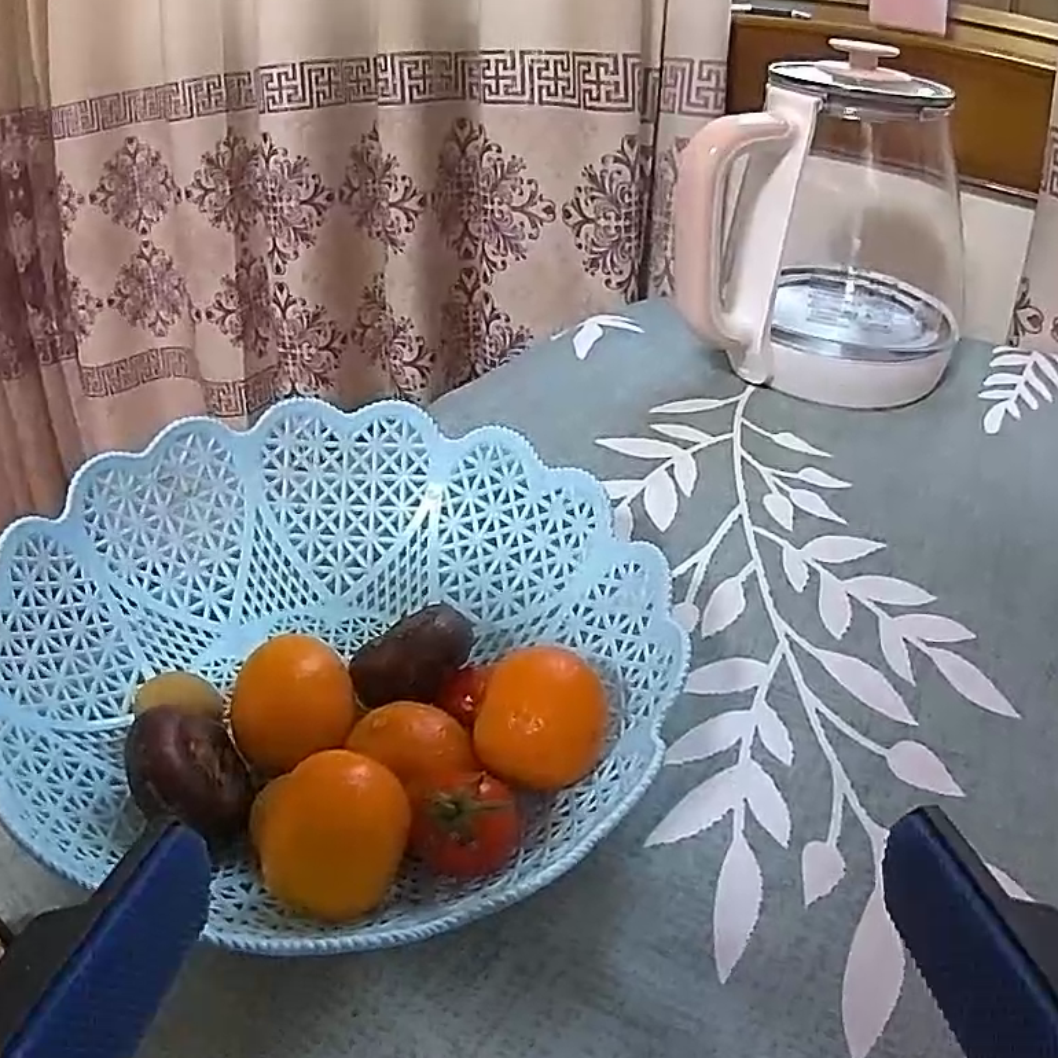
Between the pink handle at (694, 269) and the red tomato at (466, 834), the distance is 331 mm.
Width-wise, the red tomato at (466, 834) comes in at 26 mm.
From the viewpoint of this photo, the red tomato at (466, 834) is 196 mm away.
From the camera's viewpoint, the closer of the light blue lattice basket and the pink handle is the light blue lattice basket.
